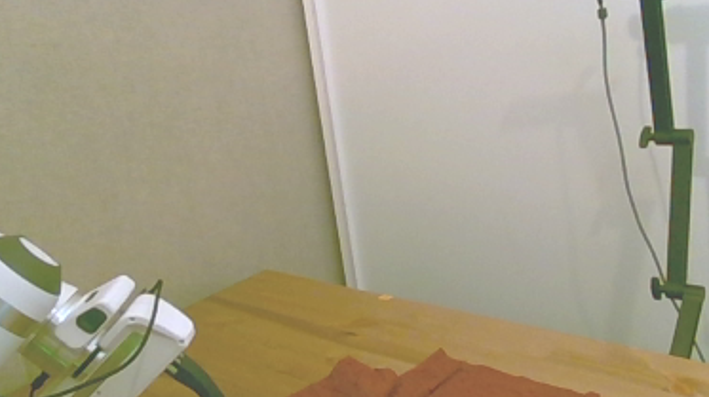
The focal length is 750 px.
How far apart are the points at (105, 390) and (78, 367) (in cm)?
3.8
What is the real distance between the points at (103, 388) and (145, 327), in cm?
9.6
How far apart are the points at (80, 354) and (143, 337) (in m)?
0.068
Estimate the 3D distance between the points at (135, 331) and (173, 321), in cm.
4.1
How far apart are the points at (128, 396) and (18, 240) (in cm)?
21.8
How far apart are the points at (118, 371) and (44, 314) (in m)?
0.125
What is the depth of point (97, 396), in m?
0.819
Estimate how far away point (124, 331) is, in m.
0.789
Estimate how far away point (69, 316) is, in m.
0.780
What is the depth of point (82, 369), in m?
0.792
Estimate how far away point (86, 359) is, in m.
0.797
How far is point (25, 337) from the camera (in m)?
0.712
